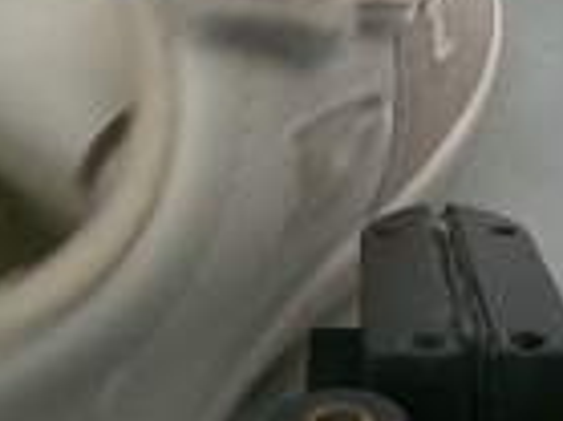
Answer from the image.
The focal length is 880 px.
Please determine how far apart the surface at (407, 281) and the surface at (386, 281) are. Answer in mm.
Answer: 2 mm
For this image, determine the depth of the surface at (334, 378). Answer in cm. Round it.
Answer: 8 cm
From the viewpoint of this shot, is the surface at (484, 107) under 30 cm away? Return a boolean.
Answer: true
